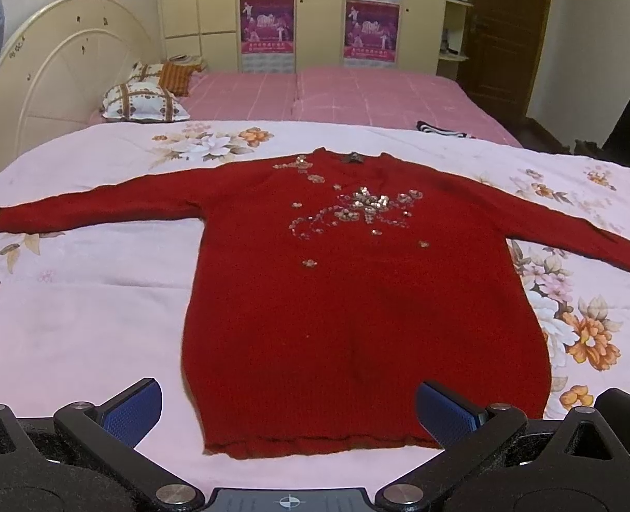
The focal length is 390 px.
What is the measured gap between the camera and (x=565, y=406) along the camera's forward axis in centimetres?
33.3

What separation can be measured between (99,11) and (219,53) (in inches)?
47.20

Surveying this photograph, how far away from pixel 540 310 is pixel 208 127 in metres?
0.729

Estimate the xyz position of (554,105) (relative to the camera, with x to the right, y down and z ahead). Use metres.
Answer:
(2.240, -1.449, 2.940)

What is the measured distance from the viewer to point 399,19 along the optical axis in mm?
2429

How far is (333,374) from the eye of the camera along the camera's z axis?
1.158 ft

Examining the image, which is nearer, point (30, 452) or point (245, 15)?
point (30, 452)

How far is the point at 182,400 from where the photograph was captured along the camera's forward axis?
1.061 ft

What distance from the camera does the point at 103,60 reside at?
158.9 cm

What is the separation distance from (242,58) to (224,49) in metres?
0.154

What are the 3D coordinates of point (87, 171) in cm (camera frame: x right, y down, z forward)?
(-43.5, -17.3, 64.7)

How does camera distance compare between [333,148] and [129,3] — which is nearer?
[333,148]

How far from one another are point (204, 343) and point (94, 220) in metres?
0.311

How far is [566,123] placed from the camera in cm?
280.1

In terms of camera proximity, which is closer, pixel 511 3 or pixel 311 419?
pixel 311 419

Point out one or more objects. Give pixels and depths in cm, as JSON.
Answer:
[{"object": "pink checked cover", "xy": [342, 91], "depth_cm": 177.5}, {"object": "red long-sleeved sweater", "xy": [357, 303], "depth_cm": 42.2}, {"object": "cream round headboard", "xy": [51, 86], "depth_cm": 120.1}, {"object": "pink floral bedsheet", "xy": [46, 314], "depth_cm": 38.4}]

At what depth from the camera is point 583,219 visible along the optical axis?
0.620 m

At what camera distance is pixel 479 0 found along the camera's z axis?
8.491ft
